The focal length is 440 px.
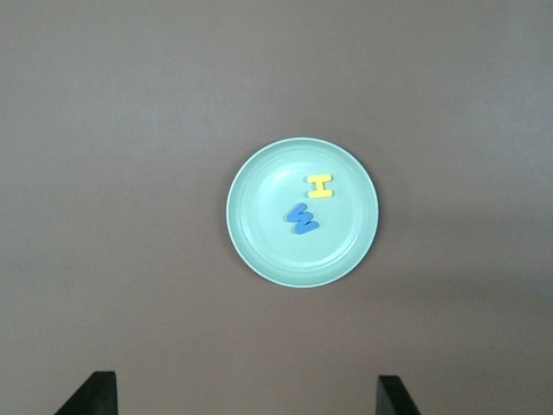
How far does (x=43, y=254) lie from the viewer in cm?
64.4

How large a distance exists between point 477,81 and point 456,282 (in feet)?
0.874

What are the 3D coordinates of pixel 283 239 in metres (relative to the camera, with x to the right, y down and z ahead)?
(0.010, 0.044, 0.606)

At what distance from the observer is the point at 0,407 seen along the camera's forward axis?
680mm

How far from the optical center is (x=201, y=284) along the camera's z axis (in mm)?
630

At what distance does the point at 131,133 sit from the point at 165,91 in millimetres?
75

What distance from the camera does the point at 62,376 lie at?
2.183 feet

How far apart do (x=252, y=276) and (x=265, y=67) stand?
0.285 m

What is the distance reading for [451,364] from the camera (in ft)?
2.016

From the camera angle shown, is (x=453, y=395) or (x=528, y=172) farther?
(x=453, y=395)

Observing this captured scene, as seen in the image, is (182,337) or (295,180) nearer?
(295,180)

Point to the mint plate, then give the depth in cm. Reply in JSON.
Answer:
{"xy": [248, 225], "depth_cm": 60.4}

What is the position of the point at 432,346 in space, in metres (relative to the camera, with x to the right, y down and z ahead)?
(0.222, 0.197, 0.613)

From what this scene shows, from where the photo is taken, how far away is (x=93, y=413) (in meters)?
0.128

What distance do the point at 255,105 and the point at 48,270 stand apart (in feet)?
1.276

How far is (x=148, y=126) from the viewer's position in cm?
60.9

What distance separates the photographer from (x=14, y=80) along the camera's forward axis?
61.6 cm
